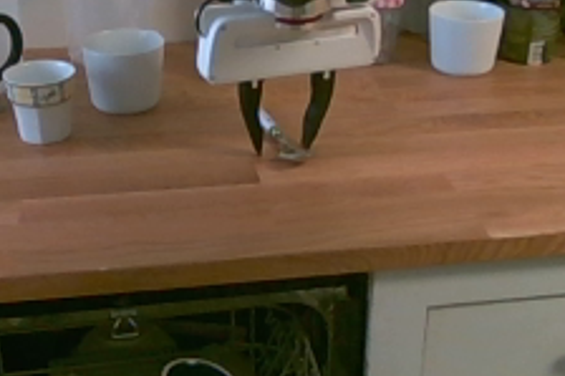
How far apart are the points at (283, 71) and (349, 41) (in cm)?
7.8
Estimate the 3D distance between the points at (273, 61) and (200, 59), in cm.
7.7
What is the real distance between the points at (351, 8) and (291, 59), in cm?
8.2
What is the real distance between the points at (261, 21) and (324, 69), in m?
0.099
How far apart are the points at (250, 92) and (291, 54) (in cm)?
5.9
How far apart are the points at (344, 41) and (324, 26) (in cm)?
3.1
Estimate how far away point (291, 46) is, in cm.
105.8
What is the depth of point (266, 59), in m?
1.054
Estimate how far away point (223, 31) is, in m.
1.021
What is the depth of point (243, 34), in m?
1.033
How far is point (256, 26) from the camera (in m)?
1.031
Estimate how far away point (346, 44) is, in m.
1.080
